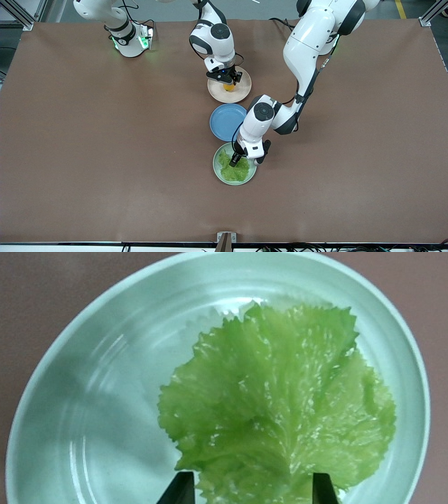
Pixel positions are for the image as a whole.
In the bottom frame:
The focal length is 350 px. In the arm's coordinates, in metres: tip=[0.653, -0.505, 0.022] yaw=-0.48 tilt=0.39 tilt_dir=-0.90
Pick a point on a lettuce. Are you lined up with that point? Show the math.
Lettuce: at (277, 420)
Going straight down, the gripper lands at: (252, 503)
Gap right in the picture ≈ 0.013 m
Gap up in the picture ≈ 0.040 m
Picture right, in the arm's axes = (cos(yaw), sin(yaw)) = (cos(-0.48), sin(-0.48)) = (0.887, -0.462)
Picture up, in the arm's axes = (-sin(yaw), cos(yaw)) = (0.462, 0.887)
Move = gap right × picture right + gap up × picture up = 0.013 × (0.887, -0.462) + 0.040 × (0.462, 0.887) = (0.030, 0.029) m
Target = tip + move = (0.653, -0.505) + (0.030, 0.029) = (0.683, -0.476) m
Distance to move = √(0.030² + 0.029²) = 0.042 m
Lined up (within 0.02 m)? 0.042 ≥ 0.02, so no
